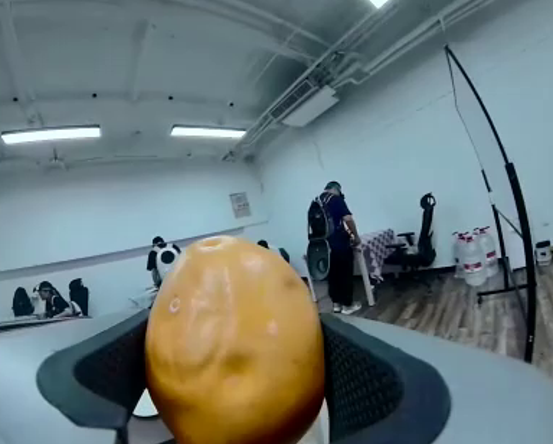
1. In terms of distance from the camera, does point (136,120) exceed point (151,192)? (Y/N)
N
